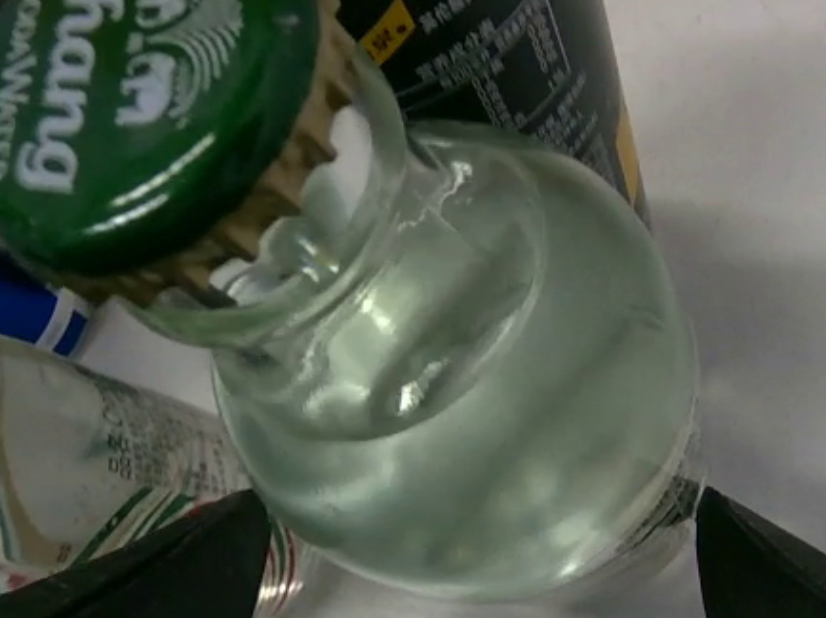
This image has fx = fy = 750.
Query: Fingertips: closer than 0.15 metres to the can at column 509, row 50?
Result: Yes.
